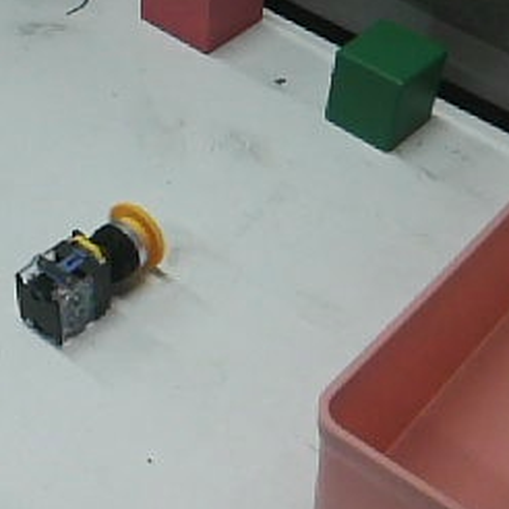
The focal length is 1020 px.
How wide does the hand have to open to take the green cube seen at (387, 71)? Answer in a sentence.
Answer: The green cube seen at (387, 71) measures 2.6 inches across.
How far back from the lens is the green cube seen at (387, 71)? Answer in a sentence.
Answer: The distance from the camera to the green cube seen at (387, 71) is 23.1 inches.
